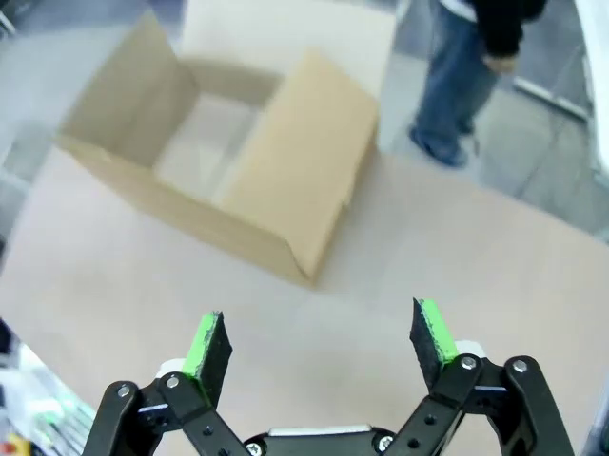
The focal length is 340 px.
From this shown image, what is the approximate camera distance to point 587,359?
1.259 ft

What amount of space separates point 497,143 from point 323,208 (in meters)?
1.43

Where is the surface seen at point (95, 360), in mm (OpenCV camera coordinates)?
(-357, 213, 488)

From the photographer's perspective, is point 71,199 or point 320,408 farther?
point 71,199

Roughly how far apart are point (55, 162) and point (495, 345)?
0.91 meters

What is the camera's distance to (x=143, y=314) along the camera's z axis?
0.50 metres

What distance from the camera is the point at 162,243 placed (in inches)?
20.93

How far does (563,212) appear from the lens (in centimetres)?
130.0

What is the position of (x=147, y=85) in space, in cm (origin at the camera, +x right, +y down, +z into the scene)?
(-25.2, -24.2, 47.9)

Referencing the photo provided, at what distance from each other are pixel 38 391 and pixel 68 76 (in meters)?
2.33

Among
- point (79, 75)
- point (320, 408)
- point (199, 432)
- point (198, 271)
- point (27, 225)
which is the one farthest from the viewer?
point (79, 75)

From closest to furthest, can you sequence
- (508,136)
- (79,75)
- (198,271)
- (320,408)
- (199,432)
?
(199,432) < (320,408) < (198,271) < (508,136) < (79,75)

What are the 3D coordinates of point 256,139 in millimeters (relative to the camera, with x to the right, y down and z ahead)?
(-51, -101, 350)

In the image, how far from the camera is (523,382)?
0.08 meters

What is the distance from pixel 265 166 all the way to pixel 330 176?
82 millimetres

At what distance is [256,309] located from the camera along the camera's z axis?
1.585 ft

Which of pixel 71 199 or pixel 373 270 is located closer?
pixel 373 270

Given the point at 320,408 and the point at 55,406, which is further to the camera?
the point at 55,406

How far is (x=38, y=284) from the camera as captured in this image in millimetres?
545

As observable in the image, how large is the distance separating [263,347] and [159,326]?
0.17 metres

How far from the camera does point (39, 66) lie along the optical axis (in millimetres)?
2021

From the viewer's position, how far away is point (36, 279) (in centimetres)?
54.9

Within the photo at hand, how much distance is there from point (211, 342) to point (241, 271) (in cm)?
38.6
